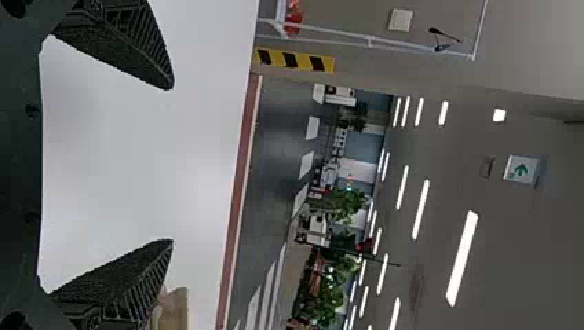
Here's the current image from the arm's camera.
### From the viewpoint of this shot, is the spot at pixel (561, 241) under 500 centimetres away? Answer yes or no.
yes

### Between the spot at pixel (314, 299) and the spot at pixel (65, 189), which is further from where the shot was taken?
the spot at pixel (314, 299)

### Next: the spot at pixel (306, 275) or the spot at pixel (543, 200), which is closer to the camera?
the spot at pixel (543, 200)

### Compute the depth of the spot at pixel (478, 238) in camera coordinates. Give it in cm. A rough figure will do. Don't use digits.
three hundred forty-nine centimetres

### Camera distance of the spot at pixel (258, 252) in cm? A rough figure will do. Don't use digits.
four hundred forty-one centimetres

